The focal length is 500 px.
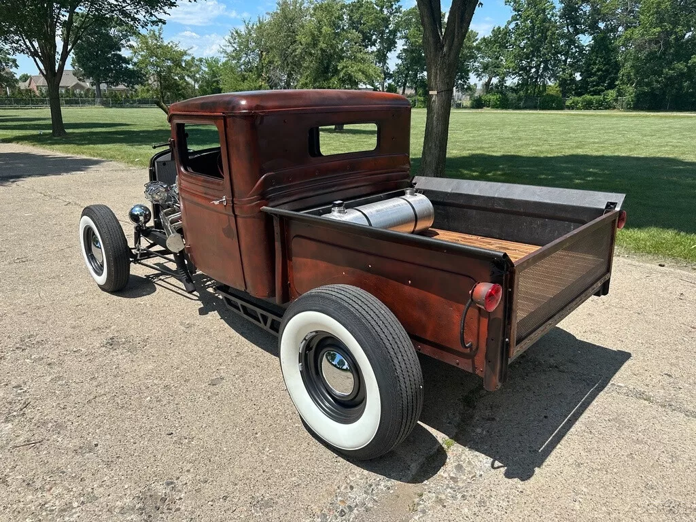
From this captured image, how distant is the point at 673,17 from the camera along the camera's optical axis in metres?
51.9

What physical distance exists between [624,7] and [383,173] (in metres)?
78.5

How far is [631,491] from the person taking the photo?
7.66ft

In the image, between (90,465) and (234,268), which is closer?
(90,465)

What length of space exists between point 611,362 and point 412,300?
1.90m

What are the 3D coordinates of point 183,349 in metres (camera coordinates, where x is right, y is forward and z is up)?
(-1.23, 3.74, -0.66)

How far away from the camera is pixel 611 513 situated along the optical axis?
2.21 m

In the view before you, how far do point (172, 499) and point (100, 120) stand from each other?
35.1 metres

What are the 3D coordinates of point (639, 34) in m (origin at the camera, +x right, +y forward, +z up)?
(31.16, 53.41, 24.19)

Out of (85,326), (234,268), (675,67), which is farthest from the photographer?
(675,67)

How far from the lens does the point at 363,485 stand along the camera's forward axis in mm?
2402

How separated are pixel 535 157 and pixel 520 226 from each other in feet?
36.8

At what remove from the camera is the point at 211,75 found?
44.3 meters

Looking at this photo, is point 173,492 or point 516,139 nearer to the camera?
point 173,492

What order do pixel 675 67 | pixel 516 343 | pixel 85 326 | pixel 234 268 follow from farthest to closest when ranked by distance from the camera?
pixel 675 67
pixel 85 326
pixel 234 268
pixel 516 343

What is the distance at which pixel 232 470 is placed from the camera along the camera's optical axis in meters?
2.51

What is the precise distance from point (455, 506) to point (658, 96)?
61.0m

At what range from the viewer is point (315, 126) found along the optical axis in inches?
130

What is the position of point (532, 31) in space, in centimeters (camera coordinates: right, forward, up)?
(2572, 6975, 3198)

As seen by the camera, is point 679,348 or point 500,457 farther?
point 679,348

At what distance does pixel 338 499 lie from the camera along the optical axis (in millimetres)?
2314

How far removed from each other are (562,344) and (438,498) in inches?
74.8

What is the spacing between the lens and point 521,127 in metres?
26.3
